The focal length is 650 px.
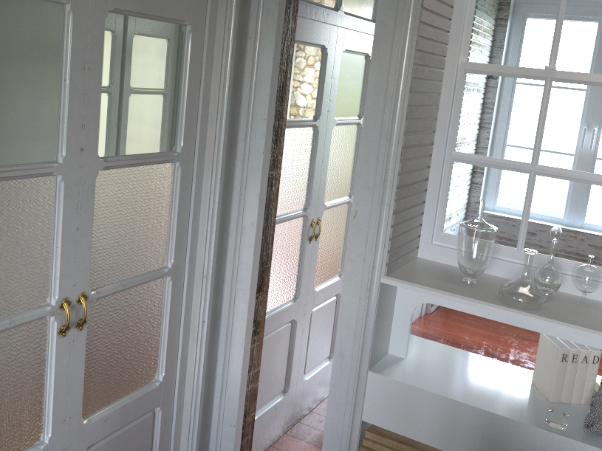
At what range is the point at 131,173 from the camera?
81.4 inches

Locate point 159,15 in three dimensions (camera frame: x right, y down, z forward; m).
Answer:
(-0.44, -0.65, 2.00)

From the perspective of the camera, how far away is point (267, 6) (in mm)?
2287

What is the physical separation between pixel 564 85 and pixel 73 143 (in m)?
1.60

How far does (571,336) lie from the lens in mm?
2160

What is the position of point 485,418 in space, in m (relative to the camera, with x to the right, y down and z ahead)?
(0.59, 0.62, 2.15)

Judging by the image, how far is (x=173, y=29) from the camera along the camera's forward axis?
209 cm

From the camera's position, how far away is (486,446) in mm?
2164

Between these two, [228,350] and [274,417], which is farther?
[274,417]

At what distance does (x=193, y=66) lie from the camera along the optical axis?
2.19 m

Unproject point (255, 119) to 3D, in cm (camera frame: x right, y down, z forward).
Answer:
(-17, -39, 238)

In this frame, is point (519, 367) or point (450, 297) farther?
point (519, 367)

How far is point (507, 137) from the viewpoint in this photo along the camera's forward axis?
231 cm

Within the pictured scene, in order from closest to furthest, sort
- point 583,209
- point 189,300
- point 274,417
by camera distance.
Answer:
point 583,209, point 189,300, point 274,417

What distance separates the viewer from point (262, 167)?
7.89 ft

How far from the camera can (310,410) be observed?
373 centimetres

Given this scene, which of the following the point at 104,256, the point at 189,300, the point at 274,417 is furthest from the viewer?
the point at 274,417

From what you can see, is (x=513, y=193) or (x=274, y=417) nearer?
(x=513, y=193)

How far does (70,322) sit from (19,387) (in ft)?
0.71

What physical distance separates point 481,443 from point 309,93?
64.5 inches

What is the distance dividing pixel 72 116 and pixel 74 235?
0.35 metres

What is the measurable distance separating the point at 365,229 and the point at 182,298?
73 centimetres

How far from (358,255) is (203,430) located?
101 centimetres
